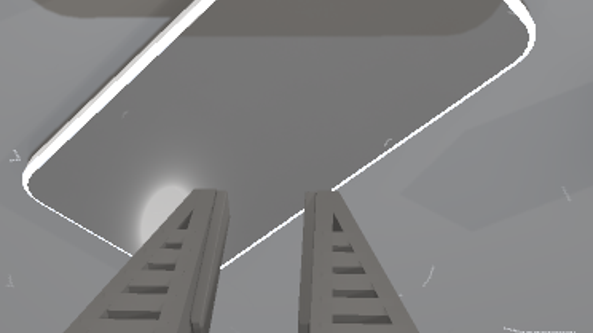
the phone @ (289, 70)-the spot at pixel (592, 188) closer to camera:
the phone @ (289, 70)
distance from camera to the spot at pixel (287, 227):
22.8 centimetres
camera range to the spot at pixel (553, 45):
17.9 centimetres
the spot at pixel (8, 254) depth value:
23.9 centimetres
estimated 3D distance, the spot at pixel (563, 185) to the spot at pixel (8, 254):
18.8 centimetres
